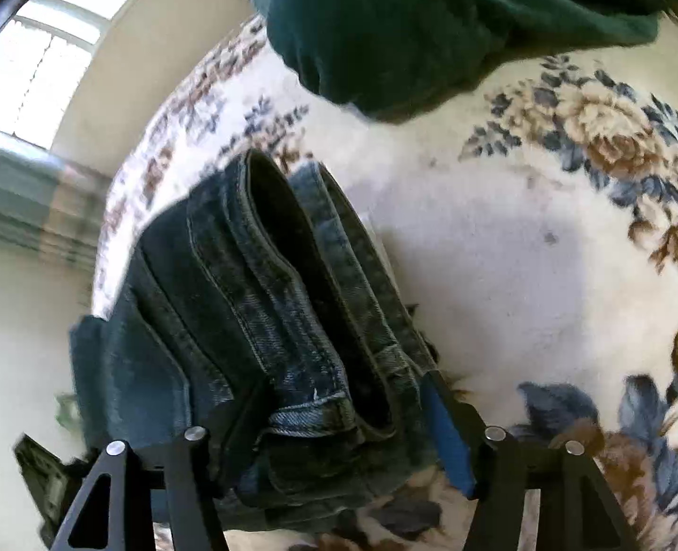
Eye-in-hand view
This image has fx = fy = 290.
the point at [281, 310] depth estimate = 9.9 cm
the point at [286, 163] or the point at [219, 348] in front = the point at [219, 348]
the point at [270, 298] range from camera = 10.0 cm
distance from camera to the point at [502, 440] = 6.3 cm
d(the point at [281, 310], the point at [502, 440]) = 8.2 cm
